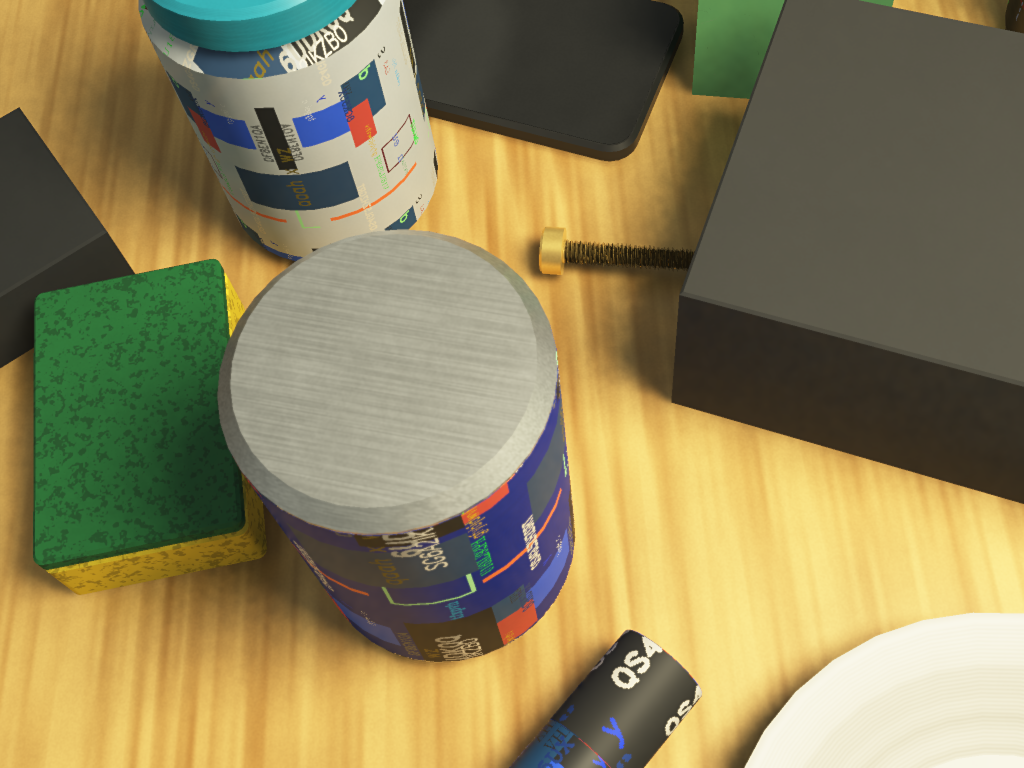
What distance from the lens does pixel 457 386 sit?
0.836 feet

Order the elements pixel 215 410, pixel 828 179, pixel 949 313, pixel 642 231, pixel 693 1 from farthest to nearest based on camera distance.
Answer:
pixel 693 1 > pixel 642 231 > pixel 215 410 > pixel 828 179 > pixel 949 313

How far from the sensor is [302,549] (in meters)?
0.28

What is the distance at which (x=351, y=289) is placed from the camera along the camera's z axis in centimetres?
26.8

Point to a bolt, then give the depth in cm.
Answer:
(603, 254), 38.6 cm

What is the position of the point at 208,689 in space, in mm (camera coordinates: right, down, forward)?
(-85, 86, 342)

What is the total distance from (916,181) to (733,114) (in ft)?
0.35

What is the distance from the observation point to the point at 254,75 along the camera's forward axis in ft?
1.04

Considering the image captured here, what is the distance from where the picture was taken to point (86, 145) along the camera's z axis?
437 millimetres

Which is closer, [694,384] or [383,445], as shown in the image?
[383,445]

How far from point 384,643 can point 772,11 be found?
22.8 centimetres

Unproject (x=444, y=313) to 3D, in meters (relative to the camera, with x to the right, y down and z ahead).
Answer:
(-0.015, -0.015, 0.263)

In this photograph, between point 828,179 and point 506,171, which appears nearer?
point 828,179

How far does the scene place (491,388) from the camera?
254mm

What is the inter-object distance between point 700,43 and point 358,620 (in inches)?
8.61

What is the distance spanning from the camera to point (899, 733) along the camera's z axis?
1.023 feet

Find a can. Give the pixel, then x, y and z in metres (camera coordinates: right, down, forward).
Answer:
(408, 438), at (-0.021, 0.011, 0.250)

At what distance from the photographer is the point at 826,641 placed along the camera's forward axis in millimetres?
334

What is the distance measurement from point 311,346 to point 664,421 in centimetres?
14.0
